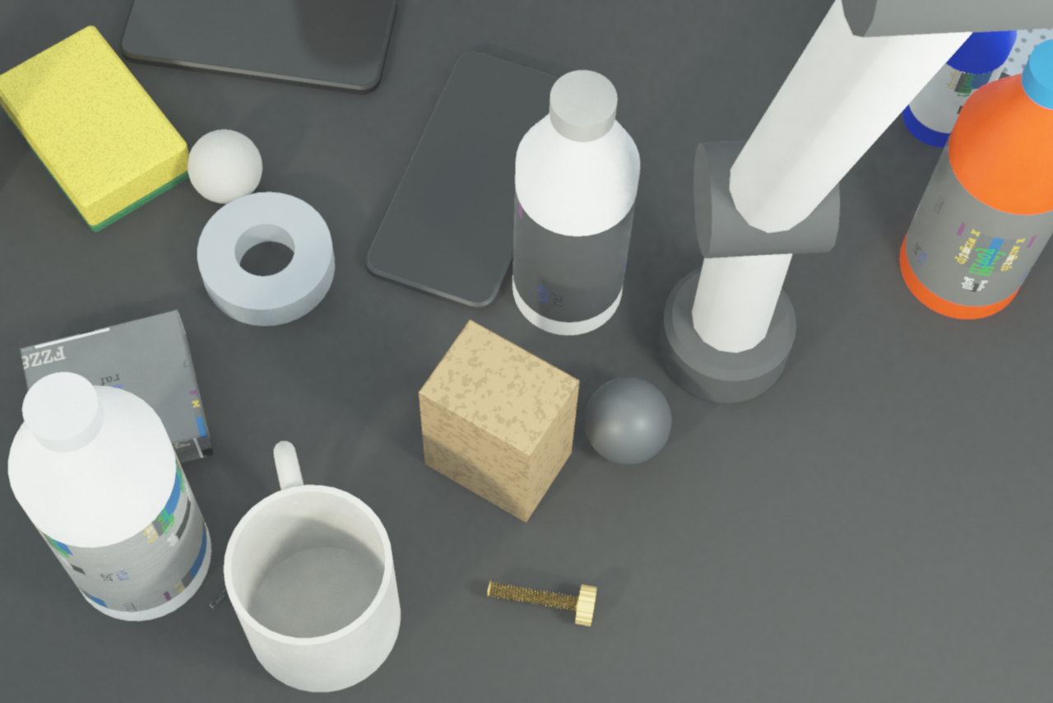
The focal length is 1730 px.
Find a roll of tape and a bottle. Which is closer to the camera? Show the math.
Roll of tape: at (252, 230), depth ≈ 92.4 cm
Bottle: at (109, 497), depth ≈ 72.5 cm
Comparison: 72.5 < 92.4
Answer: bottle
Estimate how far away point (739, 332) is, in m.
0.857
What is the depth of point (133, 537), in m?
0.753
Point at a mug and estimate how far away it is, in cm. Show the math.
Location: (313, 583)
Edges: (252, 648), (367, 507)
Apparent size = √((367 − 252)² + (648 − 507)²) = 182 px
Actual size ≈ 8.4 cm
Distance = focal length × actual size / apparent size = 1730 × 8.4 / 182 = 79.8 cm
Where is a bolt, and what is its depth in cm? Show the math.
Location: (578, 603)
Edges: (489, 587), (593, 606)
Apparent size = √((593 − 489)² + (606 − 587)²) = 106 px
Actual size ≈ 5.2 cm
Distance = focal length × actual size / apparent size = 1730 × 5.2 / 106 = 84.9 cm
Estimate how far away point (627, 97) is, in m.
0.985
